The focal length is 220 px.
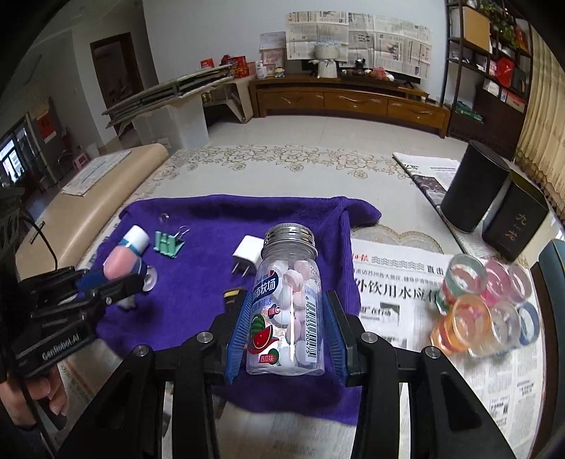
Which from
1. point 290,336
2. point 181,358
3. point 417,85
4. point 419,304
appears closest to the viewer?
point 181,358

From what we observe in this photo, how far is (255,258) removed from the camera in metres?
0.21

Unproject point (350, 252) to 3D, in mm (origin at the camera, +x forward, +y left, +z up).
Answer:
(199, -60, -10)

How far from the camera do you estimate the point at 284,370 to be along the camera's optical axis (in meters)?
0.08

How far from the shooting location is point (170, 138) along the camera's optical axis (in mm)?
1264

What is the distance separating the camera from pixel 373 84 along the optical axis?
1350 millimetres

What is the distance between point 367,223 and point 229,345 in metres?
0.24

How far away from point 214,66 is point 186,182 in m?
2.30

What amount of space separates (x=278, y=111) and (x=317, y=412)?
2.13m

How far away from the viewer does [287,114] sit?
1.79 meters

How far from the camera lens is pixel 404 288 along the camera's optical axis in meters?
0.20

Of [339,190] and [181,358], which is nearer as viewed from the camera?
[181,358]

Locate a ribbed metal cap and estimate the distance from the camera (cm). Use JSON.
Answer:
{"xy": [290, 237], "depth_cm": 11.7}

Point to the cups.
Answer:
(488, 304)

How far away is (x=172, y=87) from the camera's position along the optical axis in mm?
861

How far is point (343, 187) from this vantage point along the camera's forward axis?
1.058ft

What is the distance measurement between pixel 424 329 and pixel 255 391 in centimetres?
16.8

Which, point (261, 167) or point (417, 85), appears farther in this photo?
point (417, 85)

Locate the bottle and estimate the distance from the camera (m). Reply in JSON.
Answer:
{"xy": [287, 314], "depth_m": 0.087}

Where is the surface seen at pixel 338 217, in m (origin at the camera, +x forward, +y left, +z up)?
(0.229, -0.055, 0.026)
